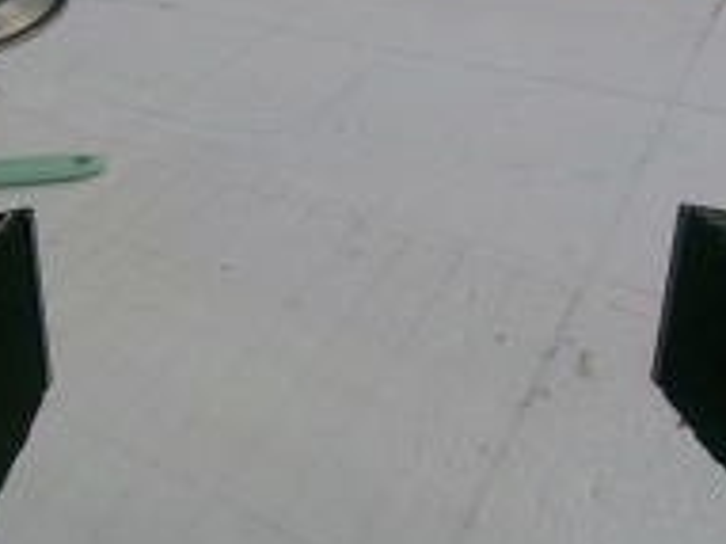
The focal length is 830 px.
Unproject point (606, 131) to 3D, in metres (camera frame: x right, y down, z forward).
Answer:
(0.097, -0.058, 0.346)

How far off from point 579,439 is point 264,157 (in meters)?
0.17

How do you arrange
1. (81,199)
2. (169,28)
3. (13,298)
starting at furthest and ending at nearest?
(169,28), (81,199), (13,298)

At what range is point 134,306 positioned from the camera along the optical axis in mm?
269

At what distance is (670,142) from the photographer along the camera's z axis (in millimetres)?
338

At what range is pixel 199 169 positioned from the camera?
0.33m

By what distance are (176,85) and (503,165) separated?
16.2 centimetres

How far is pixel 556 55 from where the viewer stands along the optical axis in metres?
0.40

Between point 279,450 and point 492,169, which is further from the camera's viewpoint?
point 492,169

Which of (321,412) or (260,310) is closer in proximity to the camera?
(321,412)

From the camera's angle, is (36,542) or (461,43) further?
(461,43)

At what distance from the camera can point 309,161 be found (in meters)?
0.33

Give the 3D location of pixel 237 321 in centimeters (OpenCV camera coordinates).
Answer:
(-4.1, 1.6, 26.3)

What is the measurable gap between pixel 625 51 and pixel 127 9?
27.0 cm

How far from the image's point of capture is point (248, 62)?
40.3cm

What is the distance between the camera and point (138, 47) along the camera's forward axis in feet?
1.38

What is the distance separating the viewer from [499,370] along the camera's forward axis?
0.25 m

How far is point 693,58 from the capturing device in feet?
1.29

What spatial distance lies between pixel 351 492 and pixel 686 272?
0.434 ft

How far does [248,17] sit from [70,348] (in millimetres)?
256

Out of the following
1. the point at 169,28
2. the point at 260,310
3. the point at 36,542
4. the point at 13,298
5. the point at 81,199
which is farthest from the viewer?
the point at 169,28

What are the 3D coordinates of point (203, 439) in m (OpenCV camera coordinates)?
(-0.045, 0.046, 0.228)

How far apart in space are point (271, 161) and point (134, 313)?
0.321 ft
